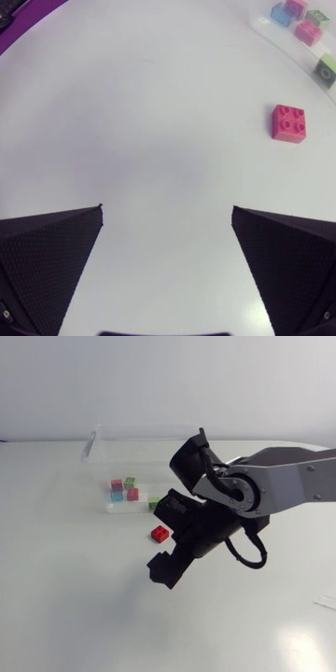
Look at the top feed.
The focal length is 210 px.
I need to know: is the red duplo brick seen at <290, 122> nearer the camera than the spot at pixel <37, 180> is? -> yes
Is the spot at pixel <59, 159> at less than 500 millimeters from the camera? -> yes
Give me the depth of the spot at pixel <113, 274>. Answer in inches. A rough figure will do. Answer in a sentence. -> Along the camera's viewing axis, the spot at pixel <113, 274> is 8 inches out.
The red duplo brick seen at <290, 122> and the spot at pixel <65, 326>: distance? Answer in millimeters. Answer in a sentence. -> A string stretched from the red duplo brick seen at <290, 122> to the spot at pixel <65, 326> would measure 340 millimeters.
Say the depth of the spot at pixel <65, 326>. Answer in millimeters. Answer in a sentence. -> In this image, the depth of the spot at pixel <65, 326> is roughly 183 millimeters.
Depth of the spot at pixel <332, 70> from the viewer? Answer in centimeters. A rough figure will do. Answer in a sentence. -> Along the camera's viewing axis, the spot at pixel <332, 70> is 17 centimeters out.
